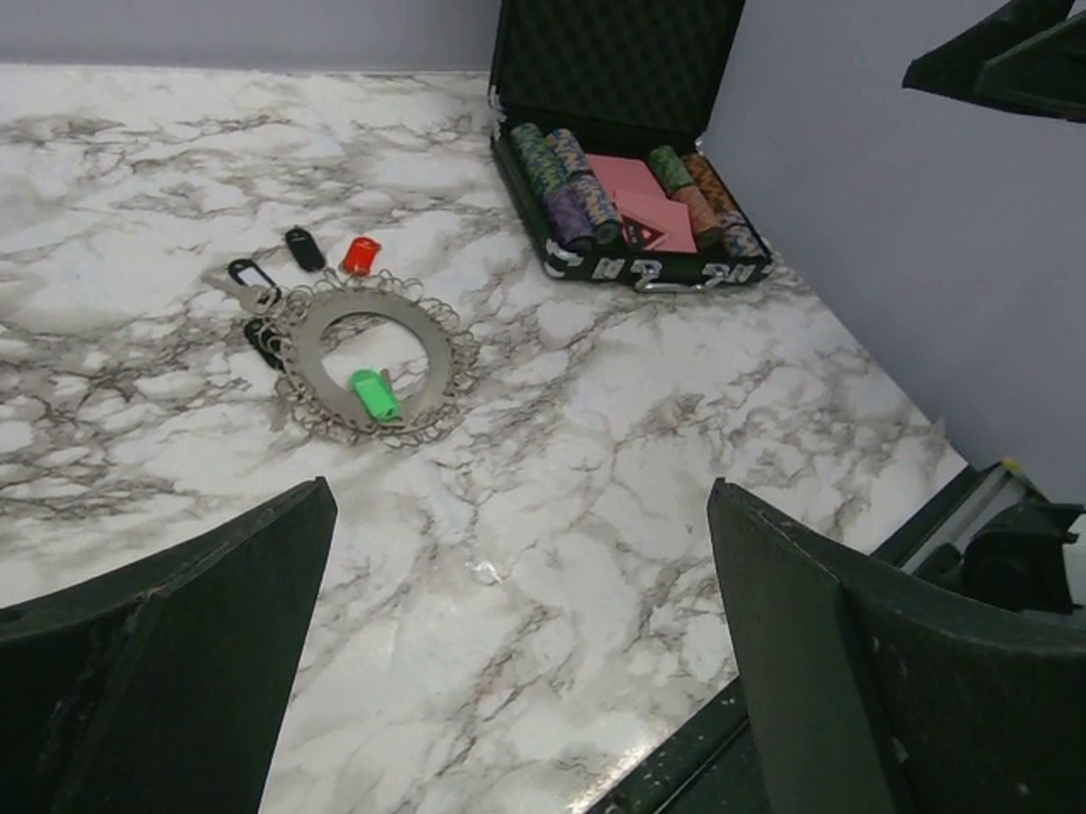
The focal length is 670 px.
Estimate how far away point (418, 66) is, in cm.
77.7
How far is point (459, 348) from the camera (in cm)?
55.7
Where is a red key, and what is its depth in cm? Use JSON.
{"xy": [358, 255], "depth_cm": 56.3}
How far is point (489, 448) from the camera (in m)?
0.514
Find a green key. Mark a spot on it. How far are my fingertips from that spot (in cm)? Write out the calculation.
Where the fingertips would meet: at (519, 498), depth ≈ 14.9 cm
Green key: at (375, 395), depth ≈ 49.0 cm
Forward = object depth - fingertip depth = 49.0 - 14.9 = 34.1 cm
Right of the fingertips ≈ -12.0 cm
Down from the fingertips ≈ -3.3 cm
Distance = √(forward² + right² + down²) = √(34.1² + (-12.0)² + (-3.3)²) = 36.3 cm
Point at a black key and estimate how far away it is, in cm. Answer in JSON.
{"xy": [302, 246], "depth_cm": 54.5}
